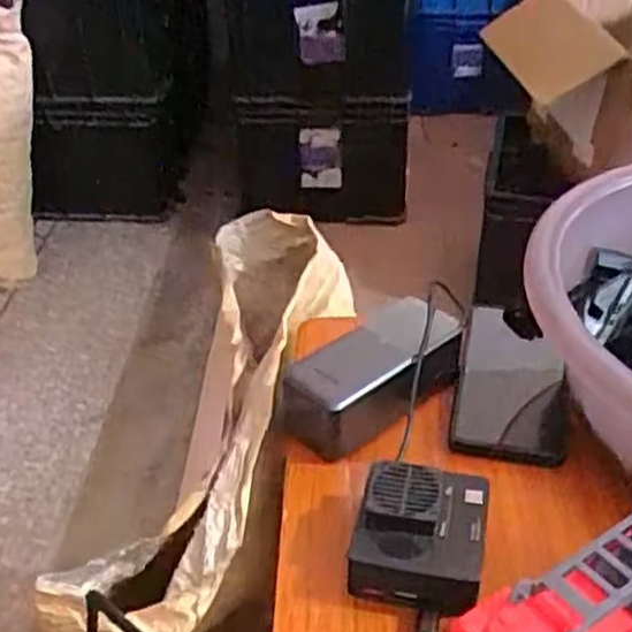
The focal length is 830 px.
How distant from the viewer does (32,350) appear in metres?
1.90

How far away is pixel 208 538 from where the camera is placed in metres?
0.48

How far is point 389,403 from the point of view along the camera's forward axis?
0.59 metres

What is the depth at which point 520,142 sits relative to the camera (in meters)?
2.10

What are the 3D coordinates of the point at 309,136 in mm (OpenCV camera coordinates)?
(-16, -477, 2236)

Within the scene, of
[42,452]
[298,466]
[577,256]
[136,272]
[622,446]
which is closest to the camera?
[622,446]

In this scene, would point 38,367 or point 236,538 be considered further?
point 38,367

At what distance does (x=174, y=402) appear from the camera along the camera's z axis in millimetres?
1663

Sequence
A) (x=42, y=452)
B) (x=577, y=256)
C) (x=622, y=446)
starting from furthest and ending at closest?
(x=42, y=452), (x=577, y=256), (x=622, y=446)

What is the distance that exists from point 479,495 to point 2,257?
182.6 centimetres

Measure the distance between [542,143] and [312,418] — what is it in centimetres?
142.5

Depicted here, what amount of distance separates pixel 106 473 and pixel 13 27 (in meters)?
1.07

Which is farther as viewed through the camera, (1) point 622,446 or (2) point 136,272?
(2) point 136,272

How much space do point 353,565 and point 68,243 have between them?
6.615 ft

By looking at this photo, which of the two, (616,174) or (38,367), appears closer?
(616,174)

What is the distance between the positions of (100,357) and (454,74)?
1.58m

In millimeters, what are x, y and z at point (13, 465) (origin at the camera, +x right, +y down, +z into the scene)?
(-551, 275, 1526)

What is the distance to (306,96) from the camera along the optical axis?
220.7 centimetres

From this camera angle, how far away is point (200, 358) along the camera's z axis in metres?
1.71

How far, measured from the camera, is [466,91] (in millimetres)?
2772

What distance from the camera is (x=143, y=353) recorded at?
1.82 metres

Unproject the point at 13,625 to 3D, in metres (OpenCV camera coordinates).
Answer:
(-0.463, 0.476, 1.267)

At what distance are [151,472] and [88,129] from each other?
45.38 inches
